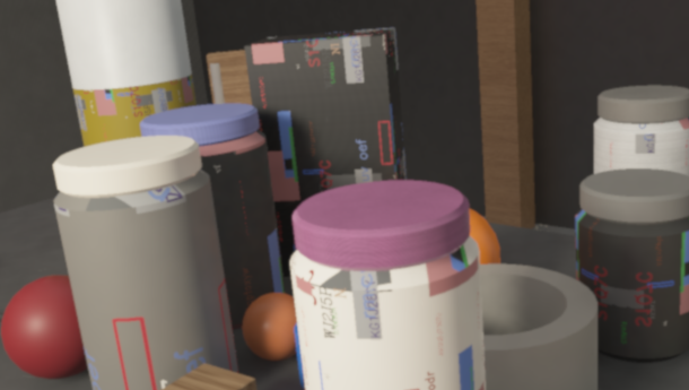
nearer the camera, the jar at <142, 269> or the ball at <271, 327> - The jar
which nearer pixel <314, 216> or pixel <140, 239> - Pixel <314, 216>
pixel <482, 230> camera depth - 47.5 cm
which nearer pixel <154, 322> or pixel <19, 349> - Pixel <154, 322>
